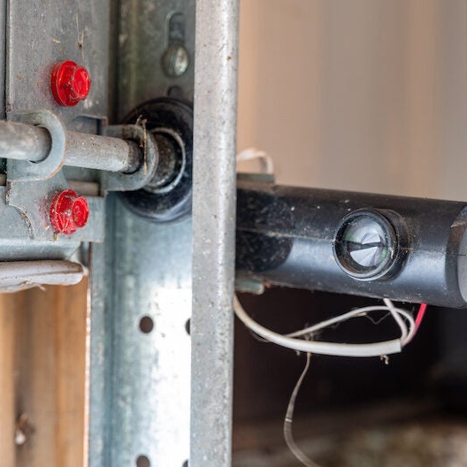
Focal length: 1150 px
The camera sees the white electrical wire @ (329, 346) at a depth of 41.7 cm.
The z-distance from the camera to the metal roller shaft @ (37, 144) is 37.6 cm.
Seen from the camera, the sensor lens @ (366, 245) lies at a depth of 39.8 cm.
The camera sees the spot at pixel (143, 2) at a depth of 45.2 cm.
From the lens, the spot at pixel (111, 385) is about 46.3 cm away.
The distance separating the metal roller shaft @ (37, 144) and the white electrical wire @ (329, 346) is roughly 13.2 cm.
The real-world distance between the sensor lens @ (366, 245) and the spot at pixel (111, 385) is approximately 12.1 cm.
